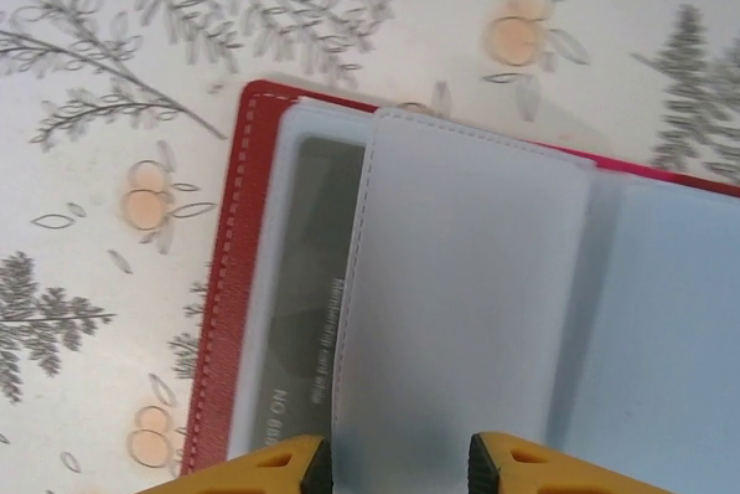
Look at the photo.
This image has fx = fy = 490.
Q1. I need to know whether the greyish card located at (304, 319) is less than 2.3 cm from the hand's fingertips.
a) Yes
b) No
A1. b) No

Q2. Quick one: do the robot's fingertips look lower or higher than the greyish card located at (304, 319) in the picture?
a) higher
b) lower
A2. b) lower

